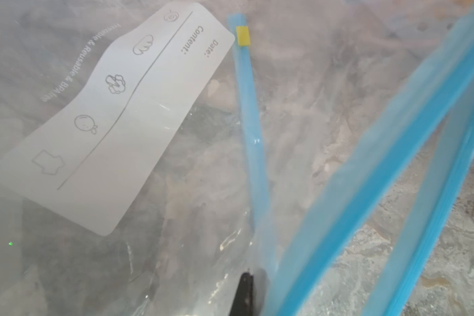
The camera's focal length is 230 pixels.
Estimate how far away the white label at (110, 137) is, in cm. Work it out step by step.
Physical size ≈ 15.3 cm
Opposite edges: (44, 206), (220, 24)
Size in pixels = √((220 - 44)² + (206 - 24)²) = 253 px
Distance = focal length × physical size / size in pixels = 230 × 15.3 / 253 = 13.9 cm
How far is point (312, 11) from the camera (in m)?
0.193
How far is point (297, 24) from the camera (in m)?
0.187
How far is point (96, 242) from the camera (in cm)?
12.8
